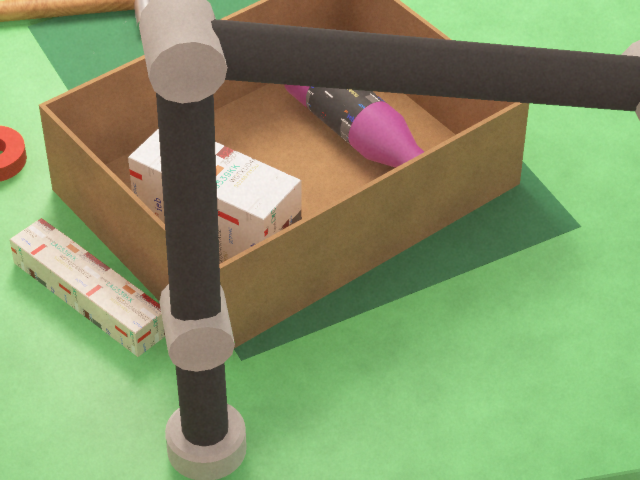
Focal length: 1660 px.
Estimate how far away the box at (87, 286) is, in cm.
166.0
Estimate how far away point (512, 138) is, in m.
1.72
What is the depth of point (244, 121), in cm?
184.4
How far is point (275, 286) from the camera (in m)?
1.60
